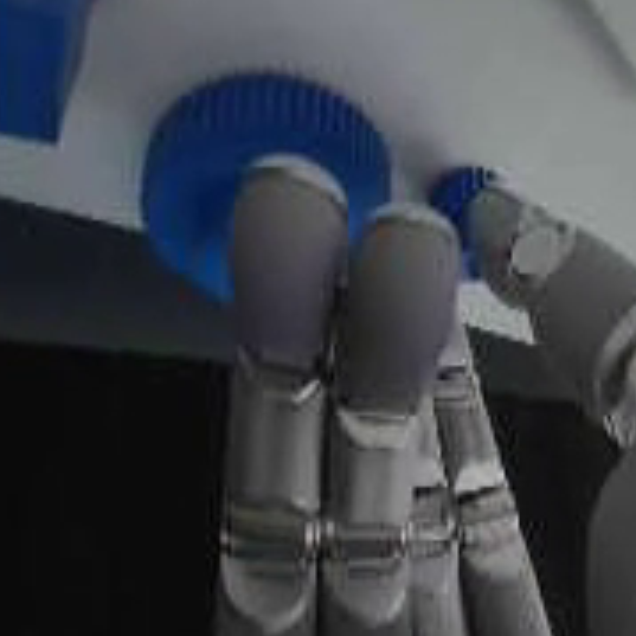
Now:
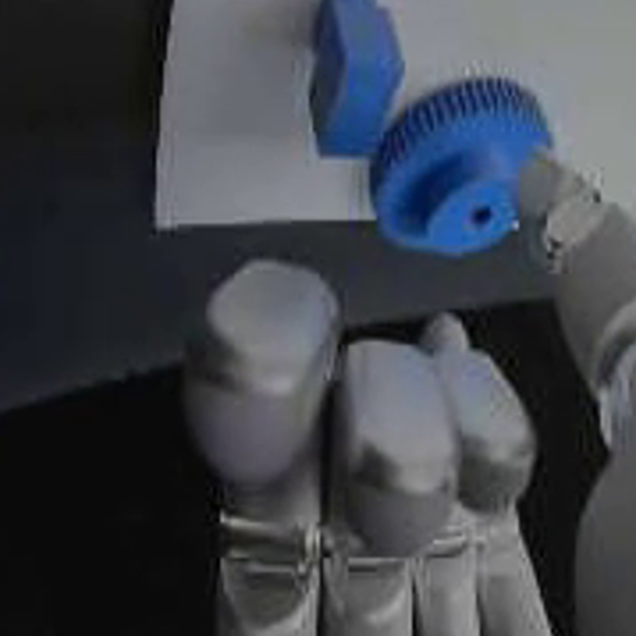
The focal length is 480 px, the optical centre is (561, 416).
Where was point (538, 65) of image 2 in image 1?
[381, 77]
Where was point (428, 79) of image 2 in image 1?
[212, 62]
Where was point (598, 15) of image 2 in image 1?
[461, 25]
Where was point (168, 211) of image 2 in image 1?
out of view
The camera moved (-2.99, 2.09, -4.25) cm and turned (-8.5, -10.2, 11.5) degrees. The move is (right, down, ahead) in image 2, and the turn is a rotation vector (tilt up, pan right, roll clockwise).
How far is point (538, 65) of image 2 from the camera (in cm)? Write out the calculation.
Same point in image 1: (381, 77)
Lens distortion: too large to triangulate
Depth by eye ≈ 12.9 cm
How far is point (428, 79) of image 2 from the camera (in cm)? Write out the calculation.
Same point in image 1: (212, 62)
Lens distortion: too large to triangulate
Depth by eye ≈ 11.6 cm
